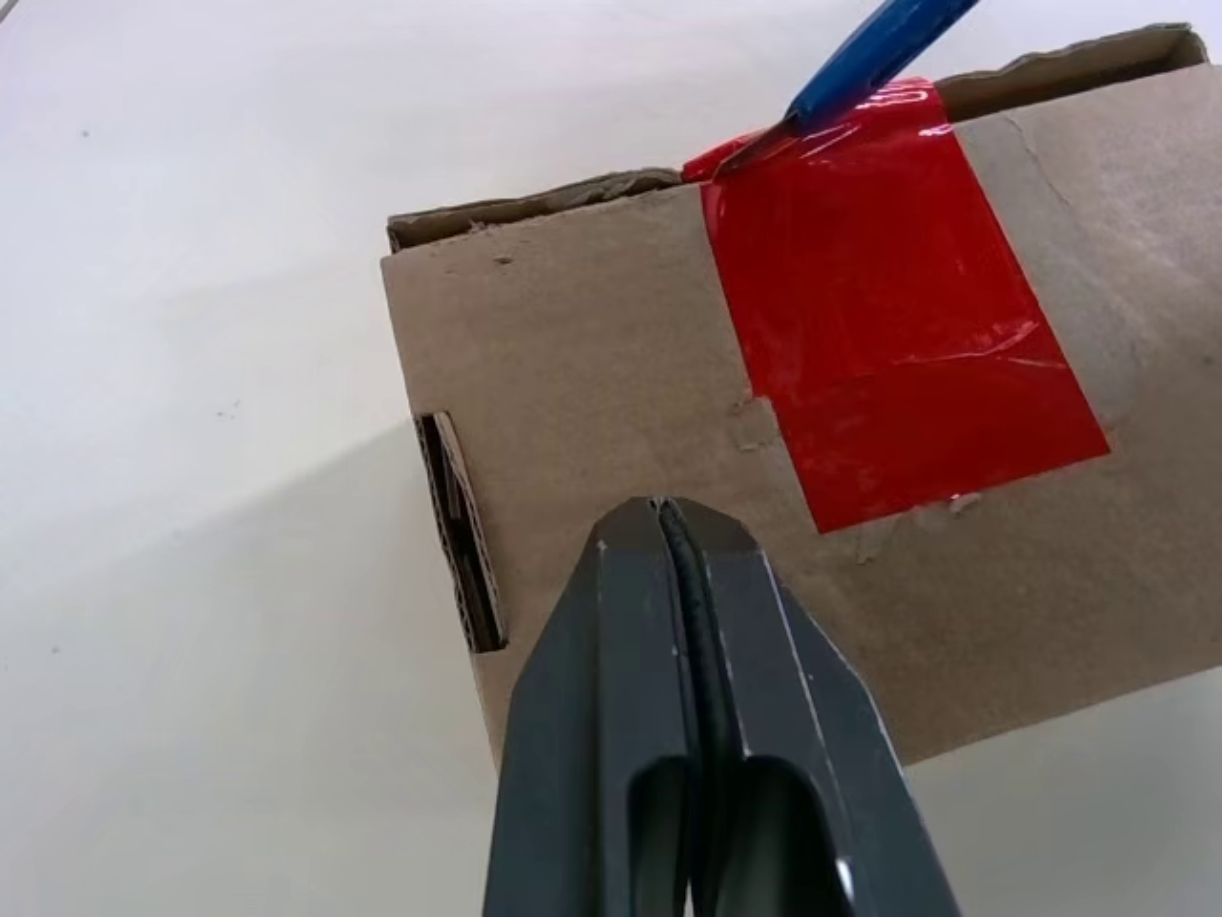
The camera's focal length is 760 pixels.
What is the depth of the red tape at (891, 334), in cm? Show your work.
Physical span ~ 6.1 cm
Endpoints: (801, 140), (965, 492)
Apparent span = sqrt((965 - 801)**2 + (492 - 140)**2) = 388 px
Depth = focal length * physical span / apparent span = 760 * 6.1 / 388 = 11.9 cm
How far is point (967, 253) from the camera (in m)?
0.115
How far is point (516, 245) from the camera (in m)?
0.116
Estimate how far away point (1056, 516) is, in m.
0.103
